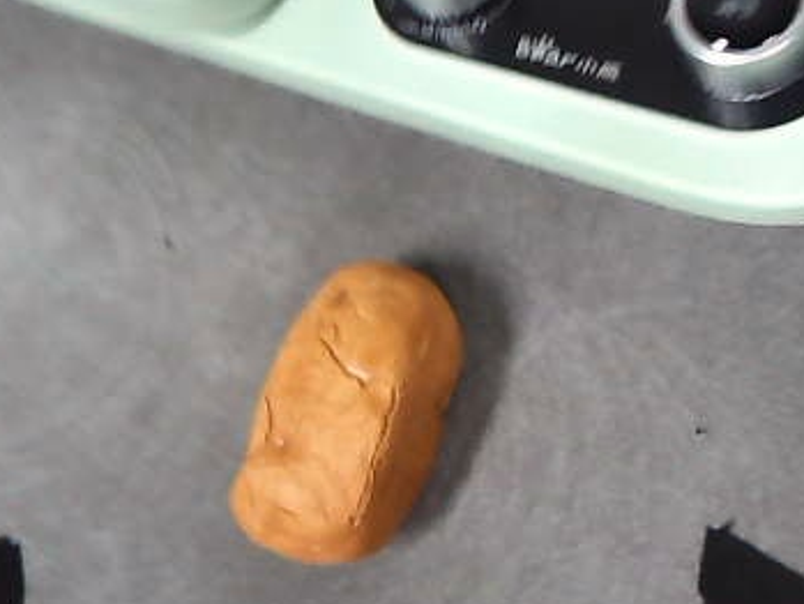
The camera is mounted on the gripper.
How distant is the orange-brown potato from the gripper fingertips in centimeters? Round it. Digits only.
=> 17
